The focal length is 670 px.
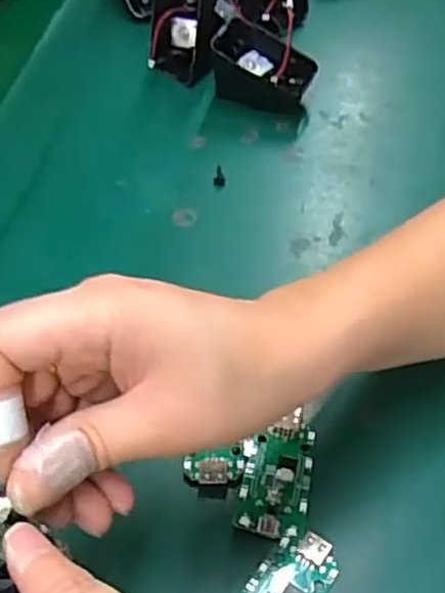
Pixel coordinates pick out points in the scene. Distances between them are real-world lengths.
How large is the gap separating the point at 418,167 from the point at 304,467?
0.784 ft

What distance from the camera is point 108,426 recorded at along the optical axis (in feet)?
0.669

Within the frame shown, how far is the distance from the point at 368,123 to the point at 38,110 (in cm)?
22.9

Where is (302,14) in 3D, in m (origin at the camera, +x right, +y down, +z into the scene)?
(0.063, -0.216, 0.556)

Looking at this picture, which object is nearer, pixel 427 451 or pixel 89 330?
pixel 89 330

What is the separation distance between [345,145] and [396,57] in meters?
0.116

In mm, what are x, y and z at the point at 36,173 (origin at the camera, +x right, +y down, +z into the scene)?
(-120, -77, 448)

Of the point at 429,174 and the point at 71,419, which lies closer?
the point at 71,419

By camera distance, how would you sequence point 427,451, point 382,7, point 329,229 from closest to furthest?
point 427,451 → point 329,229 → point 382,7

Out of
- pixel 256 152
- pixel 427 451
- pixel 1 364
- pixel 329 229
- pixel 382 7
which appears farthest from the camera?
pixel 382 7

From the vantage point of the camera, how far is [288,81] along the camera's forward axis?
19.34 inches

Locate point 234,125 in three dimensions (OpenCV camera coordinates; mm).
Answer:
(9, -116, 483)

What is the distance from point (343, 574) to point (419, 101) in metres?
0.348

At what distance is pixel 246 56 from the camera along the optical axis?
488 mm

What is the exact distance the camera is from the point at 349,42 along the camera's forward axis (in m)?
0.542

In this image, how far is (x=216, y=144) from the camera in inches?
18.34

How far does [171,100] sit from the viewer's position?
0.502m

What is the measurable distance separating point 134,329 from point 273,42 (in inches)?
14.06

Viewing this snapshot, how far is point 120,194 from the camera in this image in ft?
1.451

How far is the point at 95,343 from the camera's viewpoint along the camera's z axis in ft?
0.641

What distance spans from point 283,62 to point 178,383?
0.342 meters

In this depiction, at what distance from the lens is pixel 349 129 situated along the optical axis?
478mm

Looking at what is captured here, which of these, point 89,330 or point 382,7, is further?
point 382,7
